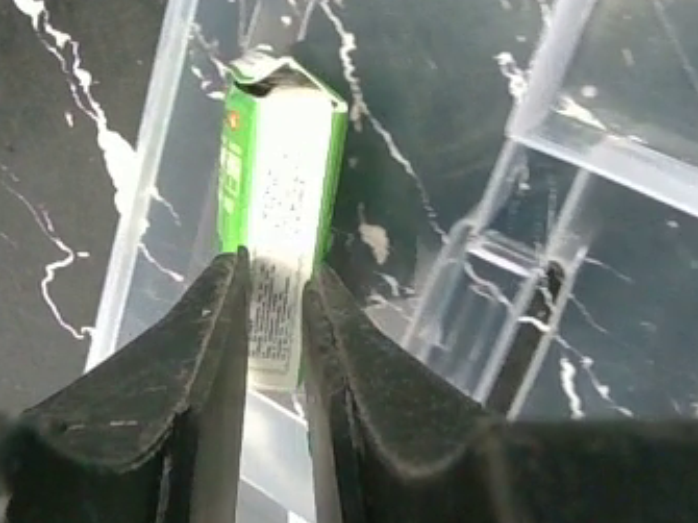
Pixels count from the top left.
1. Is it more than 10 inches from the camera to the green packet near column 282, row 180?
Nope.
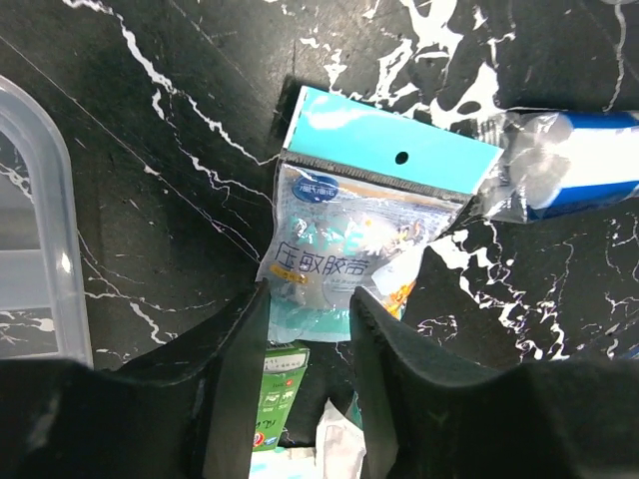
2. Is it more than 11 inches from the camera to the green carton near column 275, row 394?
Nope.
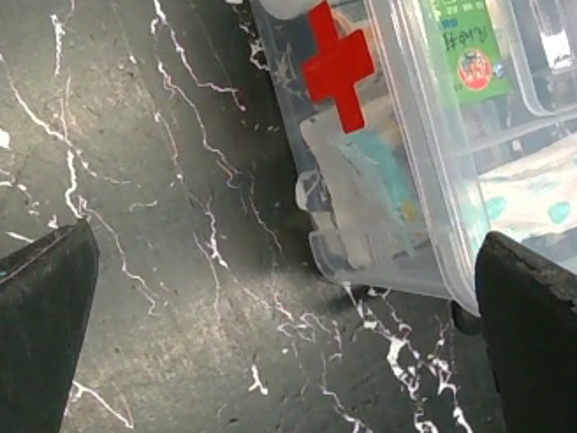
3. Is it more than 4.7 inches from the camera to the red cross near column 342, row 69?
Yep.
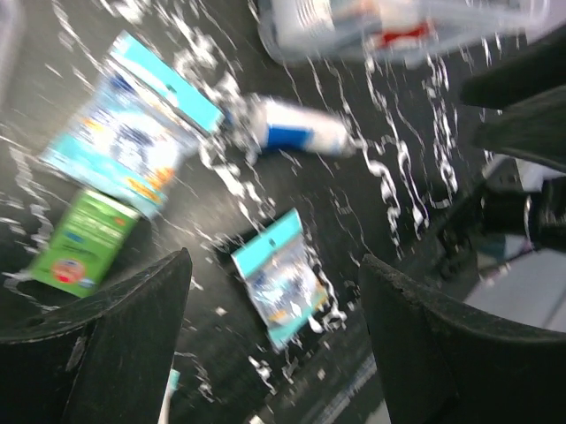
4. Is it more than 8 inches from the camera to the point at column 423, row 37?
Yep.
